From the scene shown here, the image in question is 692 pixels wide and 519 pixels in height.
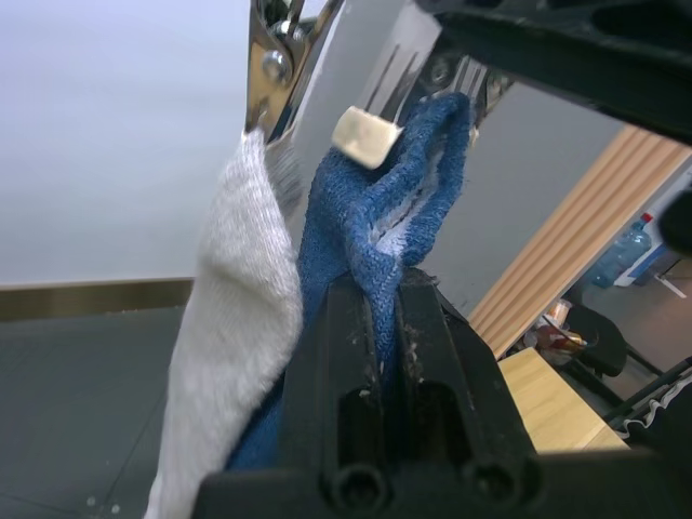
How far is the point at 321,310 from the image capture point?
0.08 m

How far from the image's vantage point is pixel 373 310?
3.15 inches

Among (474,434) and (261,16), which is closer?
(474,434)

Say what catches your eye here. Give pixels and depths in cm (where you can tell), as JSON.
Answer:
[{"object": "blue sock", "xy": [378, 216], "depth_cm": 9.2}, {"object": "grey sock", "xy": [234, 313]}]

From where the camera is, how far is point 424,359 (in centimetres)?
6.7

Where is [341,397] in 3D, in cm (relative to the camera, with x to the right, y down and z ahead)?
(-0.1, 2.1, 6.2)

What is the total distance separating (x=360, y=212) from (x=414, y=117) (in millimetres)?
32

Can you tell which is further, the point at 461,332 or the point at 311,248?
the point at 311,248

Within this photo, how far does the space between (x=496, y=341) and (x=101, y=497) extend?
746 mm

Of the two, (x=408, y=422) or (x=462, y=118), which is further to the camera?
(x=462, y=118)

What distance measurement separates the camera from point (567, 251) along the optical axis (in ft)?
1.11

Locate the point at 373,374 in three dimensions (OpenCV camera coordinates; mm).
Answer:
(3, 18, 65)

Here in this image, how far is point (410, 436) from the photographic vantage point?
2.54 inches

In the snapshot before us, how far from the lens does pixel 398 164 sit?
99 millimetres

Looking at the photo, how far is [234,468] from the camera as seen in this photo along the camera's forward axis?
0.09m

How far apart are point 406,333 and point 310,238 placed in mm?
42

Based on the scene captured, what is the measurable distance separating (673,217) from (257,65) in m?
0.10

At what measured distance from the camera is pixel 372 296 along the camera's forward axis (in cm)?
8.1
